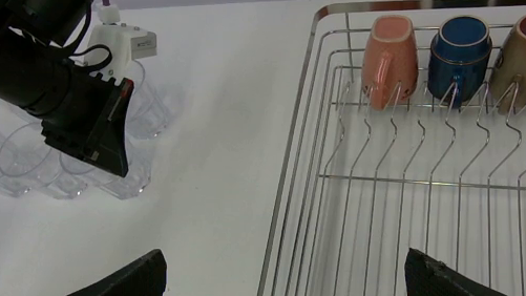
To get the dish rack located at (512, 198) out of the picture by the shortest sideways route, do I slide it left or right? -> Right
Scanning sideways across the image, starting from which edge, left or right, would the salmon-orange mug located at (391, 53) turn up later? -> Left
